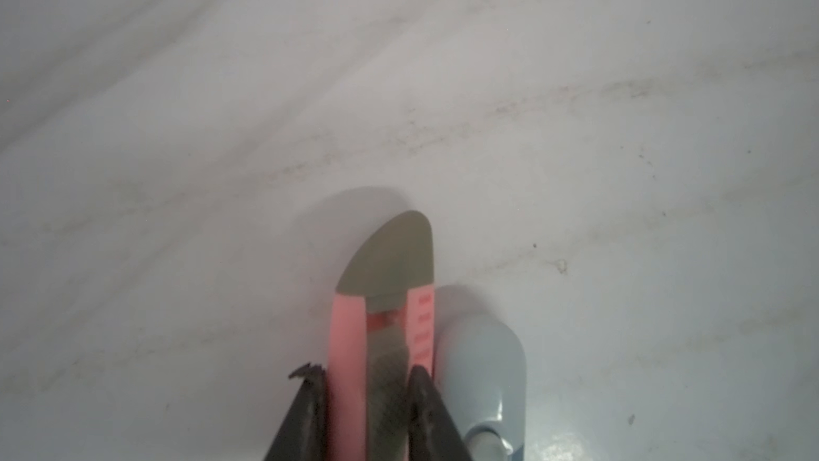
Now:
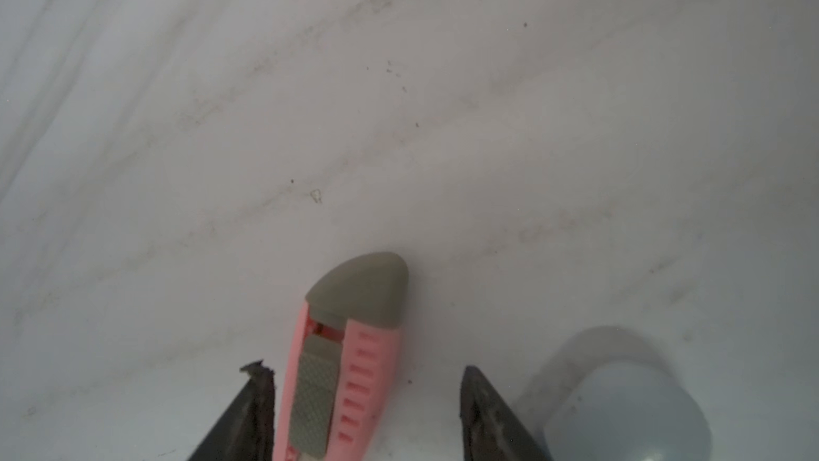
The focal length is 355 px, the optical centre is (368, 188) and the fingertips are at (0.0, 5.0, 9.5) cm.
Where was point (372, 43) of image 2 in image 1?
[626, 125]
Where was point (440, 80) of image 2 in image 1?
[685, 177]
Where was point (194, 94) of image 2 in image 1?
[408, 115]
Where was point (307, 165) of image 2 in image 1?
[553, 231]
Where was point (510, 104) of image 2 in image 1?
[737, 214]
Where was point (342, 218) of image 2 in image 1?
[587, 293]
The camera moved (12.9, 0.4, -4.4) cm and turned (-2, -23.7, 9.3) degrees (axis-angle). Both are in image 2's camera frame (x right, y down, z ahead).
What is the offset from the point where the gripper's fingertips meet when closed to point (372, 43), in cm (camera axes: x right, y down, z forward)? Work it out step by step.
In image 1: (626, 125)
Lens distortion: small
Without the rotation = (626, 125) rotated by (2, 23.7, -9.3) degrees = (952, -12)
Disparity in x = 952 - 372 = 580 px
Pixels from centre = 952 - 368 = 584 px
Depth = (focal length × move right - pixels from centre × move ahead) / disparity = (355 × 12.9 - 584 × (-4.4)) / 580 = (4579.5 - (-2569.6)) / 580 = 7149.1 / 580 = 12.3 cm
Right of the camera ≈ 0.1 cm
Down from the camera ≈ -4.7 cm
From the fingertips = (right, down, depth) - fingertips = (0.1, -4.7, 12.3) - (0.0, 5.0, 9.5) = (0.1, -9.7, 2.8) cm
If I closed now, would that point be between the fingertips? no
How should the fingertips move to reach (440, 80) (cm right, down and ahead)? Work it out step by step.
In image 1: (685, 177)
Lens distortion: small
Without the rotation = (685, 177) rotated by (2, 23.7, -9.3) degrees = (1134, 40)
Disparity in x = 1134 - 440 = 694 px
Pixels from centre = 1134 - 368 = 766 px
Depth = (focal length × move right - pixels from centre × move ahead) / disparity = (355 × 12.9 - 766 × (-4.4)) / 694 = (4579.5 - (-3370.4)) / 694 = 7949.9 / 694 = 11.5 cm
Right of the camera ≈ 2.3 cm
Down from the camera ≈ -3.3 cm
From the fingertips = (right, down, depth) - fingertips = (2.3, -3.3, 11.5) - (0.0, 5.0, 9.5) = (2.3, -8.3, 2.0) cm
If I closed now, would that point be between the fingertips? no
